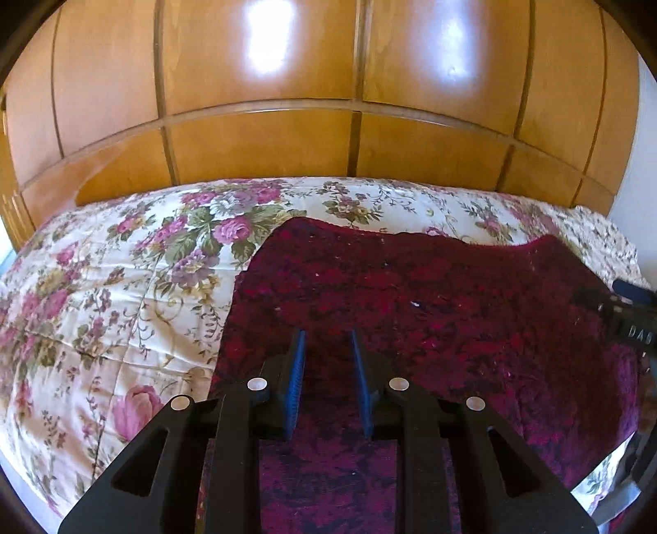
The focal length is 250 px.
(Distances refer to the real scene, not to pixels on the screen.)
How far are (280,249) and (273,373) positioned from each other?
11.8 centimetres

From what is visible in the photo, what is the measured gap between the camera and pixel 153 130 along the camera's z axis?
1.213 feet

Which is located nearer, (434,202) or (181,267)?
(181,267)

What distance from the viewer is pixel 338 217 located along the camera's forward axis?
12.84 inches

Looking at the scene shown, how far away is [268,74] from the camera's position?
337 millimetres

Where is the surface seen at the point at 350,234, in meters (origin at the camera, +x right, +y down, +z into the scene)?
(0.018, -0.033, 0.207)

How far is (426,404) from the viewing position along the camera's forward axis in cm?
6.5

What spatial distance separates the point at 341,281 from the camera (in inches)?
6.46

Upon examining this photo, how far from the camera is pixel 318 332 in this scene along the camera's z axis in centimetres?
13.5

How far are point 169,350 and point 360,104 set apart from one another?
1.568 ft

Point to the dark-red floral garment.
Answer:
(431, 311)

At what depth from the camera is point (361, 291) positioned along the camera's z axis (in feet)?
0.521

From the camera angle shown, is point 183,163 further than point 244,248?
Yes

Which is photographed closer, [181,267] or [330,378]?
[330,378]

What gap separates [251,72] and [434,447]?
52.1 centimetres

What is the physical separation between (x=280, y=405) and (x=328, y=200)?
32.4 centimetres

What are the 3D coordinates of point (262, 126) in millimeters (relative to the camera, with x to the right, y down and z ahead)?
(-125, -282, 410)

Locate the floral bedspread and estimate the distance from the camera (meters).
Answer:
(122, 287), 0.227 meters

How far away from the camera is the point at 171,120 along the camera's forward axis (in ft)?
1.196
